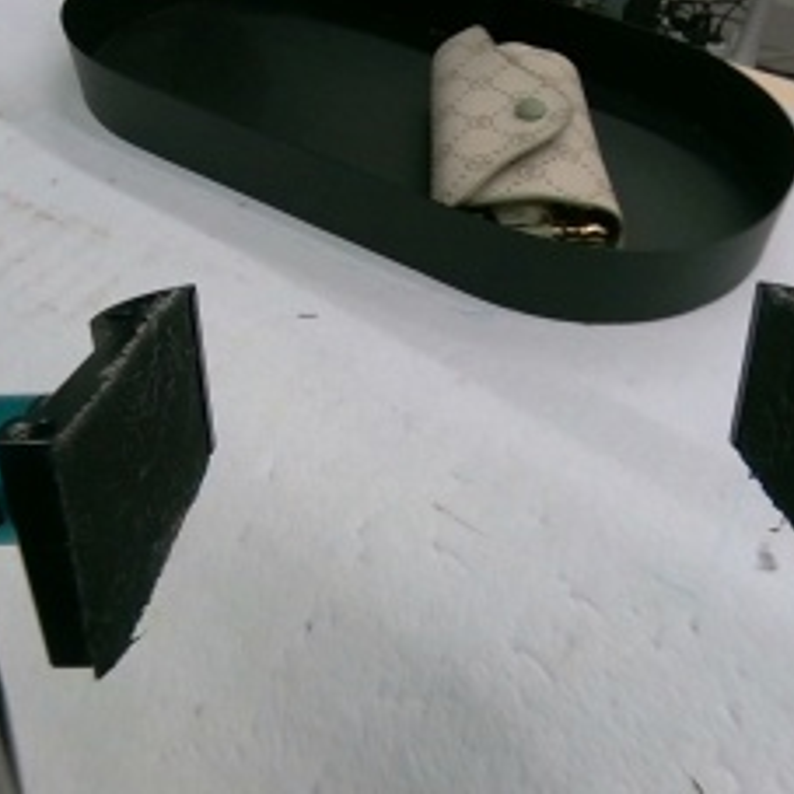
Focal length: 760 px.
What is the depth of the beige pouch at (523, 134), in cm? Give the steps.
True span ≈ 5.5 cm
Edge pixels: (435, 134), (592, 134)
Span in the image = 592 - 435 = 157 px
Depth = focal length · true span / span in the image = 760 · 5.5 / 157 = 26.6 cm
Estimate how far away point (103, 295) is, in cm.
23.5
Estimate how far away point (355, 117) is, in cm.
31.3
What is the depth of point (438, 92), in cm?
28.4
